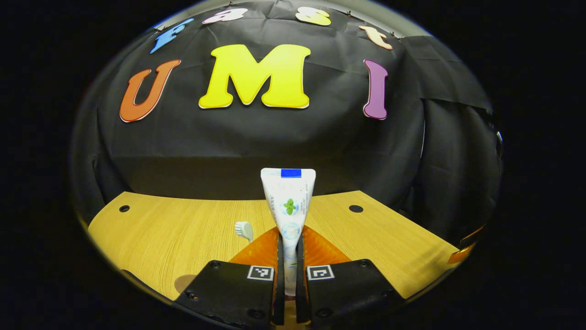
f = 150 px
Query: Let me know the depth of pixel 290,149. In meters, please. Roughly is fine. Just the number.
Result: 0.49
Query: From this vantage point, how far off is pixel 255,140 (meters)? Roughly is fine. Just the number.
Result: 0.45
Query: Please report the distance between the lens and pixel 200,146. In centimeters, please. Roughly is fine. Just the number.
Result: 40
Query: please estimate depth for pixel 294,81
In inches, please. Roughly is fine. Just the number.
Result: 16
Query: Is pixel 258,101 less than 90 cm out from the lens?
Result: Yes
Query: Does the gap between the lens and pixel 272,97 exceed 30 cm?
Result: Yes
